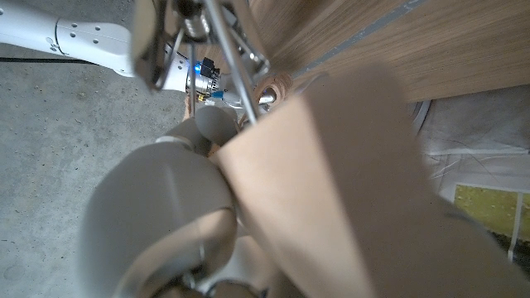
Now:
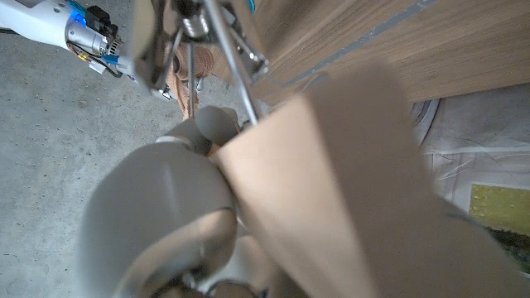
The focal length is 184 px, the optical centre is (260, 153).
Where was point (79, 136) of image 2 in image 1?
[77, 127]
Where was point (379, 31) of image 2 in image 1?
[369, 32]
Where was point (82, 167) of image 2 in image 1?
[80, 158]
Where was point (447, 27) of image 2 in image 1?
[434, 29]
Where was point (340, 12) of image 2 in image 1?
[331, 12]
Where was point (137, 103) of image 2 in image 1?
[135, 97]
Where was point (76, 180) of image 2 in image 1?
[74, 171]
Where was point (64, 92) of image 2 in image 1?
[63, 83]
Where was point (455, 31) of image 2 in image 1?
[442, 34]
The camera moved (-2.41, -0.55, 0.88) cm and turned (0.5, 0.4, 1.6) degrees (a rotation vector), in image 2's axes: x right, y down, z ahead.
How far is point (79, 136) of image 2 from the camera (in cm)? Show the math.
In image 1: (77, 127)
Lens distortion: small
With the camera's turn undone = (77, 127) rotated by (-0.5, -0.4, -1.6) degrees = (74, 134)
Parallax in x = 74 − 79 = -5 px, too small to triangulate
Estimated depth ≈ 62.9 cm
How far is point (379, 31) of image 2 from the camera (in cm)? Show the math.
In image 1: (369, 32)
Lens distortion: small, but non-square pixels can throw off triangulation
Estimated depth ≈ 34.8 cm
